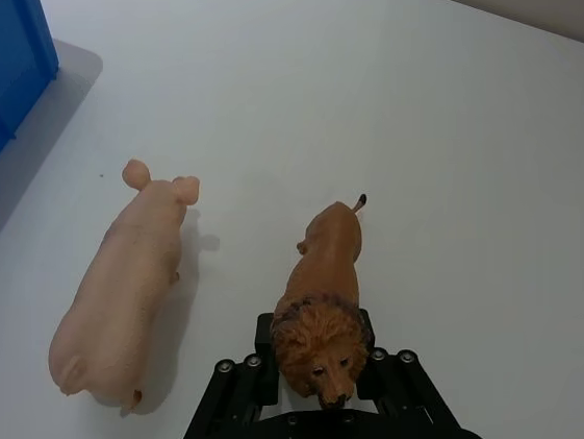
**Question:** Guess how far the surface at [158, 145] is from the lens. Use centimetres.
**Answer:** ~22.8 centimetres

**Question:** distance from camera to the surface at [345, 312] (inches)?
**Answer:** ~5.5 inches

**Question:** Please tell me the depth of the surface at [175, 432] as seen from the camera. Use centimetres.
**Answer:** ~15.8 centimetres

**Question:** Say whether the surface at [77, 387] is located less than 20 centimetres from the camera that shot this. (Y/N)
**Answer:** Y

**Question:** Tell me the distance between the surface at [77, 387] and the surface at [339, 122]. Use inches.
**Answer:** ~8.1 inches

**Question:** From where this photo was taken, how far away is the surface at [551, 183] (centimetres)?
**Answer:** ~27.5 centimetres

